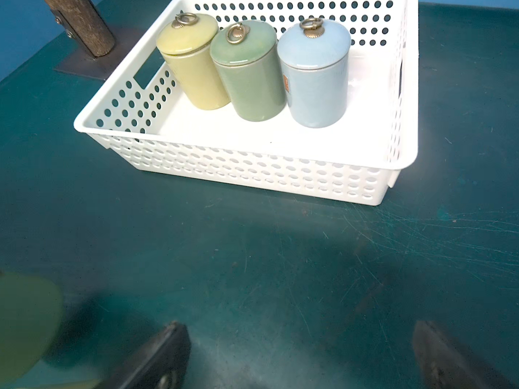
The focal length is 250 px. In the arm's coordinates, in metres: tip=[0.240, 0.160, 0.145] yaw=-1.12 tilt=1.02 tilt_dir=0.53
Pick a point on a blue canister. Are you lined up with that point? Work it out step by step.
Blue canister: pixel (314, 44)
Spot straight below the gripper: (315, 355)
Offset right in the picture ≈ 0.012 m
Offset up in the picture ≈ 0.264 m
Picture right, in the arm's axes = (cos(yaw), sin(yaw)) = (cos(-1.12), sin(-1.12)) = (0.436, -0.900)
Picture up, in the arm's axes = (-sin(yaw), cos(yaw)) = (0.900, 0.436)
Move = offset right * picture right + offset up * picture up = 0.012 * (0.436, -0.900) + 0.264 * (0.900, 0.436) = (0.243, 0.104) m
Goal = tip + move = (0.240, 0.160) + (0.243, 0.104) = (0.483, 0.264) m
Length of the move = sqrt(0.243^2 + 0.104^2) = 0.264 m
Lined up (within 0.02 m)? 0.264 >= 0.02, so no
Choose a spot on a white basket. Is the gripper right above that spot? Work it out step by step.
White basket: pixel (341, 161)
Spot straight below the gripper: (315, 355)
Offset right in the picture ≈ 0.031 m
Offset up in the picture ≈ 0.133 m
Picture right, in the arm's axes = (cos(yaw), sin(yaw)) = (cos(-1.12), sin(-1.12)) = (0.436, -0.900)
Picture up, in the arm's axes = (-sin(yaw), cos(yaw)) = (0.900, 0.436)
Move = offset right * picture right + offset up * picture up = 0.031 * (0.436, -0.900) + 0.133 * (0.900, 0.436) = (0.133, 0.030) m
Goal = tip + move = (0.240, 0.160) + (0.133, 0.030) = (0.373, 0.190) m
Length of the move = sqrt(0.133^2 + 0.030^2) = 0.136 m
Lined up (within 0.02 m)? 0.136 >= 0.02, so no
